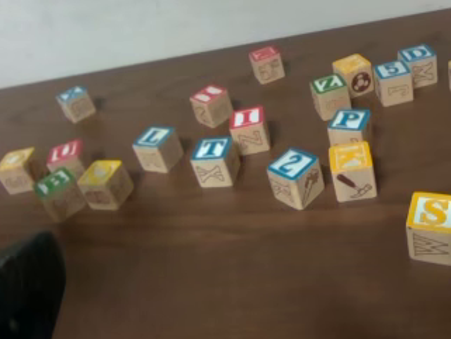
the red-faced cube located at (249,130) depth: 40 cm
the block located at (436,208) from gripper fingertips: 20 cm
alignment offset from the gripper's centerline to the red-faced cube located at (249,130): 3 cm to the left, 12 cm down
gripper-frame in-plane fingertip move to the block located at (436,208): 9 cm to the right, 10 cm down
